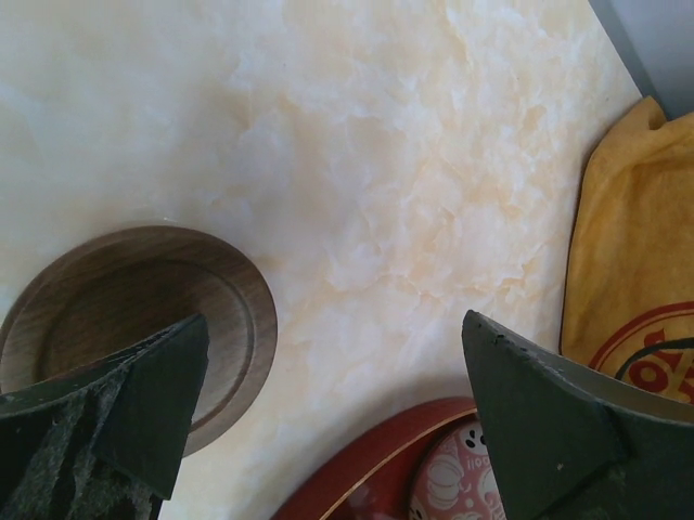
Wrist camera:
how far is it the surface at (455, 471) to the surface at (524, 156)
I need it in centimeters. Estimated: 19 cm.
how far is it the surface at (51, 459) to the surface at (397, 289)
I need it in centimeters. Estimated: 17 cm.
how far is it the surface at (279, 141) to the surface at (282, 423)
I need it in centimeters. Estimated: 12 cm.
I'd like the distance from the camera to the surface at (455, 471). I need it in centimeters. Estimated at 24 cm.
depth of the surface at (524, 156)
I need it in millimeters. Somewhere near 251 mm.
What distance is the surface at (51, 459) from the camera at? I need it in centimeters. Somewhere near 7 cm.
